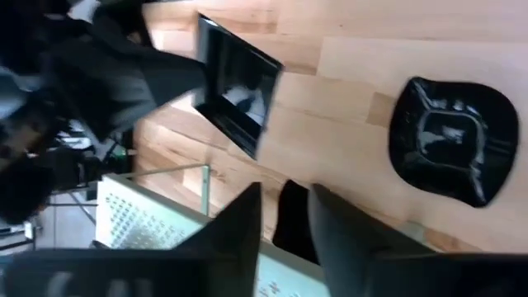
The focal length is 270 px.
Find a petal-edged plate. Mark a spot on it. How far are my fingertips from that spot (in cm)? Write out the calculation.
Where the fingertips would meet: pixel (290, 197), depth ≈ 11.0 cm
Petal-edged plate: pixel (453, 141), depth ≈ 21.9 cm
Ahead = object depth - fingertip depth = 21.9 - 11.0 = 10.9 cm
Right of the fingertips ≈ 14.4 cm
Down from the fingertips ≈ -2.7 cm
Distance = sqrt(ahead^2 + right^2 + down^2) = sqrt(10.9^2 + 14.4^2 + (-2.7)^2) = 18.3 cm
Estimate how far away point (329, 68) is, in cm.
31.5
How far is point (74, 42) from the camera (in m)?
0.156
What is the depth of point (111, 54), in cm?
16.2
